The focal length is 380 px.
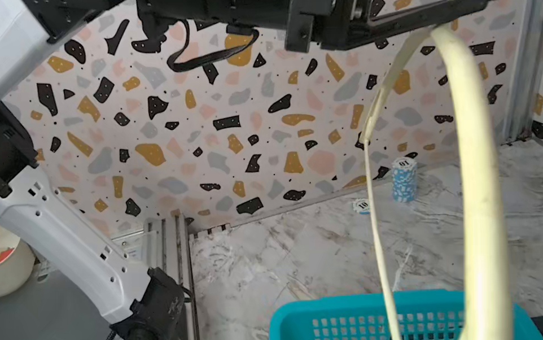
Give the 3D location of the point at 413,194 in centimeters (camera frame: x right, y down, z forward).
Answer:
(24.8, 4.0, 73.5)

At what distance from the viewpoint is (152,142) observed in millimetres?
703

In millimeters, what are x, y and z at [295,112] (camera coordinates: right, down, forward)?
(41, -106, 755)

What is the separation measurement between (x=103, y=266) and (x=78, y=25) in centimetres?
26.9

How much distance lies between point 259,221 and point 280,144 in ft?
0.492

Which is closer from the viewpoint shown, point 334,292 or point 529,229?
point 334,292

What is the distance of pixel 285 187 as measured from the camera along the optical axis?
2.722 feet

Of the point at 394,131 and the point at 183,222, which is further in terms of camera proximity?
the point at 394,131

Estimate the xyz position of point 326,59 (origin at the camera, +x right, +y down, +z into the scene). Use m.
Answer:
(0.096, -0.192, 0.719)

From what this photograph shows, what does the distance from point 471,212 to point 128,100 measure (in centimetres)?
62.8

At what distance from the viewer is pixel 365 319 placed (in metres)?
0.466

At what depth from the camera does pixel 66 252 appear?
391 mm

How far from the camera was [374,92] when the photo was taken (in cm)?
77.8

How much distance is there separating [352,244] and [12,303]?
0.631 meters

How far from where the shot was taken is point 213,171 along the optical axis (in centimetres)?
76.8

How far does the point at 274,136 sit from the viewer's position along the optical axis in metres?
0.767

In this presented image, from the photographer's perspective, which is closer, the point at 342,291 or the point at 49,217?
the point at 49,217

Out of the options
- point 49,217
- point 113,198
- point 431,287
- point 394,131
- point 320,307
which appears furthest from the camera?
point 394,131

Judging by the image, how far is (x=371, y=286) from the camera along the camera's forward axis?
606 millimetres

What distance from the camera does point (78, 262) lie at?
399 mm

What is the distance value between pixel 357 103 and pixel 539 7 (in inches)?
13.04

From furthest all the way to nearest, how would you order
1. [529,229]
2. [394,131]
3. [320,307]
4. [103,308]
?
[394,131] → [529,229] → [320,307] → [103,308]

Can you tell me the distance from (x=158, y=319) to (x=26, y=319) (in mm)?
356
